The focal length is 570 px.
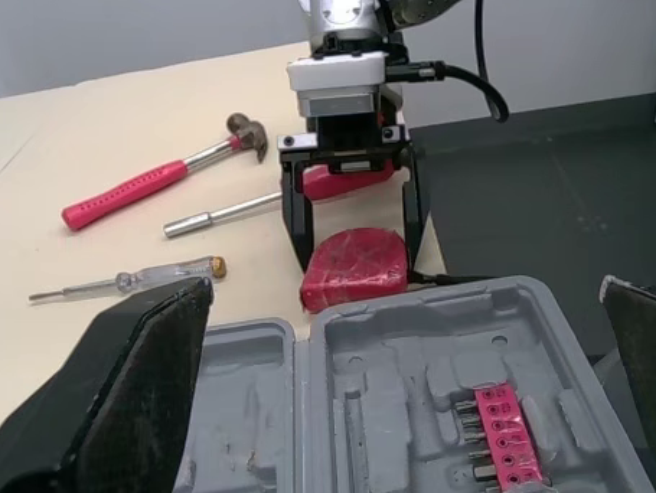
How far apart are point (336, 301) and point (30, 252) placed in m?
0.258

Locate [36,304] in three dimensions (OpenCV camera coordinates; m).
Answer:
(-0.190, 0.038, 0.377)

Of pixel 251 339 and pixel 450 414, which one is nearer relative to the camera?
pixel 450 414

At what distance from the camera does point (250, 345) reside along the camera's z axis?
292 mm

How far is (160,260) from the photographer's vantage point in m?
0.393

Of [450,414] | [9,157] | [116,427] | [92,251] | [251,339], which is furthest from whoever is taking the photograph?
[9,157]

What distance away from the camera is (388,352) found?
0.277 m

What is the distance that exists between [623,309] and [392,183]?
321 millimetres

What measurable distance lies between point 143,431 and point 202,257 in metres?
0.303

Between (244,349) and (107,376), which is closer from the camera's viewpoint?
(107,376)

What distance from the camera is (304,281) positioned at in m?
0.317

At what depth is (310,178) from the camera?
405 mm

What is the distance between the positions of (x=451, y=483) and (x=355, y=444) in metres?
0.042

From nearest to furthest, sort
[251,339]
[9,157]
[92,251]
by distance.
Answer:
[251,339], [92,251], [9,157]

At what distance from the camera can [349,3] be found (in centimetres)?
32.7

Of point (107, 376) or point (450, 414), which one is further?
point (450, 414)

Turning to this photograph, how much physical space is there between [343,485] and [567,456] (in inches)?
3.44

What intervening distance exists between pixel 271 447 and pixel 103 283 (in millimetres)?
187

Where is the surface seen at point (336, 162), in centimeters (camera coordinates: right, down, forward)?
(0.6, -5.1, 34.2)

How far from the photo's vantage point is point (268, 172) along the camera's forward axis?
45.7cm

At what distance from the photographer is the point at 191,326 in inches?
3.58

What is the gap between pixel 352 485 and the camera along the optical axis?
8.67 inches

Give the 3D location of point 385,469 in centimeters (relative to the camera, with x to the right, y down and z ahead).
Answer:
(2.3, 8.8, 22.1)
